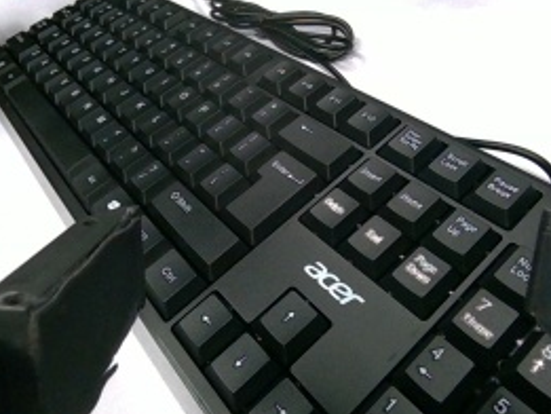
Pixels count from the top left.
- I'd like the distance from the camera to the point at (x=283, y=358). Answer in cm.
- Around 13.6 cm.
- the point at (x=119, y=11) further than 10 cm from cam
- Yes.
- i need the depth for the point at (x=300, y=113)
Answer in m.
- It's about 0.202 m away.
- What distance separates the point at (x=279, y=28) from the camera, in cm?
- 26.7 cm.
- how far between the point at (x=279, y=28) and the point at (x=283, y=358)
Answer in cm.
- Estimated: 19.9 cm.
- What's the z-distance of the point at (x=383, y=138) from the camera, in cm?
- Maybe 17.9 cm.
